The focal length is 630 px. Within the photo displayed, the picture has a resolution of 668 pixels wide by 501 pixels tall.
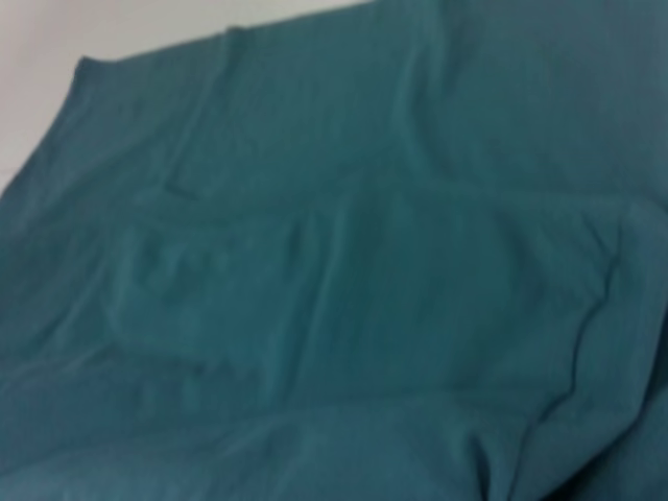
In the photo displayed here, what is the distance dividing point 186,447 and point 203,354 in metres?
0.053

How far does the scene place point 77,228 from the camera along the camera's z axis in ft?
1.570

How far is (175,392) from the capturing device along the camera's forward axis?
0.346 meters

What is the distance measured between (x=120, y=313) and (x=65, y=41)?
438mm

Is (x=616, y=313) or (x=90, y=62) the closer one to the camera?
(x=616, y=313)

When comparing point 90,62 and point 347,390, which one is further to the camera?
point 90,62

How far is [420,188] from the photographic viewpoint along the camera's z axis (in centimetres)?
35.8

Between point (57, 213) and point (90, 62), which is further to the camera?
point (90, 62)

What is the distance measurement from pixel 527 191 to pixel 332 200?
0.115 metres

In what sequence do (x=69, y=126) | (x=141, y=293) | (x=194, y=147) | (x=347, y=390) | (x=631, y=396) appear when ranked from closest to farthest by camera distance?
1. (x=631, y=396)
2. (x=347, y=390)
3. (x=141, y=293)
4. (x=194, y=147)
5. (x=69, y=126)

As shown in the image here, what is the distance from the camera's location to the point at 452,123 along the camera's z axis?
37.8 cm

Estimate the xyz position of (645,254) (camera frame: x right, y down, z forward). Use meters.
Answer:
(0.134, 0.001, 0.280)

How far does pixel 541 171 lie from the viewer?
1.084ft

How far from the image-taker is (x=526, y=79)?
0.374 m

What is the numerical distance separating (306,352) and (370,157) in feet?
0.438

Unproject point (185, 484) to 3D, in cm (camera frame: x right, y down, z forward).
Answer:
(-7.5, 11.2, 30.6)

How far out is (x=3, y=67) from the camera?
2.433 feet

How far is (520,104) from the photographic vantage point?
1.195 ft

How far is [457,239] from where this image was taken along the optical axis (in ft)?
1.065

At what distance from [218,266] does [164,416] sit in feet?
0.308

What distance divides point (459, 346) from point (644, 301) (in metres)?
0.080

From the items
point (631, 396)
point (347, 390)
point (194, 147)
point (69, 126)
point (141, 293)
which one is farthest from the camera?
point (69, 126)

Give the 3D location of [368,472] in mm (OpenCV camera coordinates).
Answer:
(12, 94, 270)
